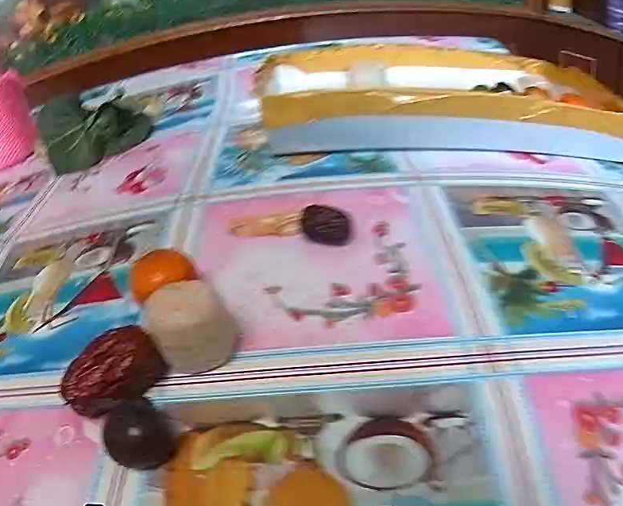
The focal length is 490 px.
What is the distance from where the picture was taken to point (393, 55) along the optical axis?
1.547 ft

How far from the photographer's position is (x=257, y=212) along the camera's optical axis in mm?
290

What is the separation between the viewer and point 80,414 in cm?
17.2

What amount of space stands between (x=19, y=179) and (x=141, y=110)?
154 mm

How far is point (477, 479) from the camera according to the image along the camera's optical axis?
144mm

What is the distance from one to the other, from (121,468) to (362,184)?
0.217 metres

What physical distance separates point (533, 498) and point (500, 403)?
4.0 centimetres

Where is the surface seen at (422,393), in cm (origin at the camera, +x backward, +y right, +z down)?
(-17.6, 4.3, 5.1)

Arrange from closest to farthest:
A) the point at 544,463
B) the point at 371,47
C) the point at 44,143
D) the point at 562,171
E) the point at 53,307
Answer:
1. the point at 544,463
2. the point at 53,307
3. the point at 562,171
4. the point at 44,143
5. the point at 371,47

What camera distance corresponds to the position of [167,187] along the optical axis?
0.335 meters

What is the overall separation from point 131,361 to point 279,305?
2.91 inches

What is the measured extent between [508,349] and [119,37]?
136.8 centimetres

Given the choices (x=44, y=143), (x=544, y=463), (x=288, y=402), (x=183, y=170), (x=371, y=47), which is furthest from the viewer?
(x=371, y=47)

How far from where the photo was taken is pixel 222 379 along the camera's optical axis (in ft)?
0.620

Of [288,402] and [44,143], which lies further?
[44,143]

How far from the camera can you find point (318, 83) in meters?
0.479

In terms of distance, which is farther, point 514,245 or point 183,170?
point 183,170

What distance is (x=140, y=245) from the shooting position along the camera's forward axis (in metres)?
0.277

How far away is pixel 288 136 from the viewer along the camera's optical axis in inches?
13.39

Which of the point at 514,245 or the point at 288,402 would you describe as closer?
the point at 288,402

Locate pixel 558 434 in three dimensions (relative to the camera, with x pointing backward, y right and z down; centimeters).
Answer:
(-15.5, 9.3, 5.9)

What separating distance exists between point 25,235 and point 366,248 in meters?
0.242

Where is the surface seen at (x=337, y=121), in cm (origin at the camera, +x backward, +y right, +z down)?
(-33.0, 1.9, -9.2)
